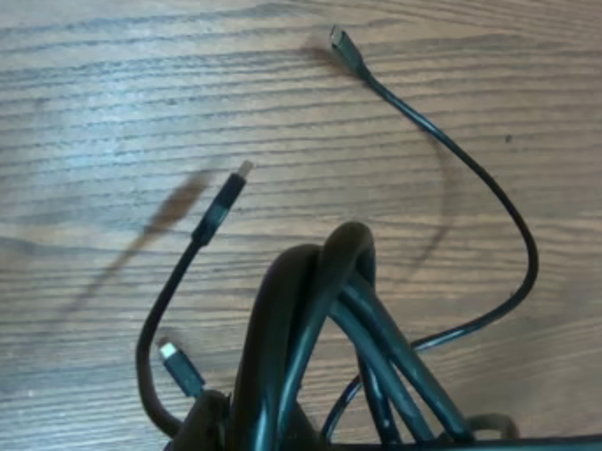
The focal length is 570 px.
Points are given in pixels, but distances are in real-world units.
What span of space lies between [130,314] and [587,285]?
13.21 inches

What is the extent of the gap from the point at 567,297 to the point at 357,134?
21.4 cm

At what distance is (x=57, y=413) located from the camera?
0.278 meters

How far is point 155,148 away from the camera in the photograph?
0.948 ft

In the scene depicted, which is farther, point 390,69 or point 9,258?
point 390,69

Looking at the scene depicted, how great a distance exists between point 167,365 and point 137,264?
5.8 centimetres

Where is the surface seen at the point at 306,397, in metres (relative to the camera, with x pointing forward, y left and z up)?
(0.342, -0.002, -0.103)

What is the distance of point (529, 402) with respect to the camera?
42.4 cm

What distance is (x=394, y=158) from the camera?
13.96 inches

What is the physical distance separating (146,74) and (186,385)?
165 millimetres

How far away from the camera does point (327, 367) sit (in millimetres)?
346

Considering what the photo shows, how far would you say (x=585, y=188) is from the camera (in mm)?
430

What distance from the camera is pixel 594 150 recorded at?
1.416 ft

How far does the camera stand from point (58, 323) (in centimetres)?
27.5

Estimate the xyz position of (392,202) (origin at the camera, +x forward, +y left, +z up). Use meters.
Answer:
(0.357, -0.055, 0.014)

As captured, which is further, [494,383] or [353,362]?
[494,383]

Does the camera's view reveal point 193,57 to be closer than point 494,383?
Yes

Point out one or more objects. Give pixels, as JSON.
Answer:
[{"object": "cords", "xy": [301, 346]}]
